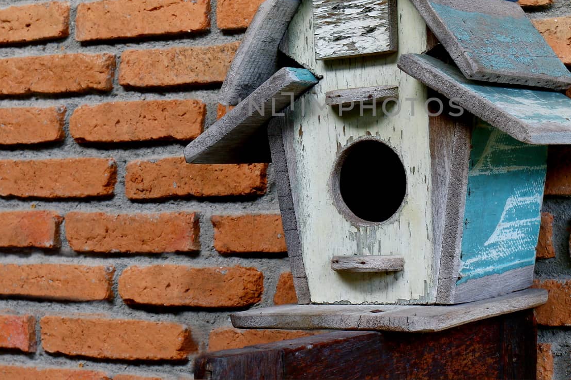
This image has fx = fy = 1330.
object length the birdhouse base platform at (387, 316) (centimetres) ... 24
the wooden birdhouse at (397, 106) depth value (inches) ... 41
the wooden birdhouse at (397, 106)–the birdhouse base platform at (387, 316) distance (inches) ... 6
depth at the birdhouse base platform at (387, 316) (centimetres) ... 97
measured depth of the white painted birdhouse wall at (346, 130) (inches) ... 41
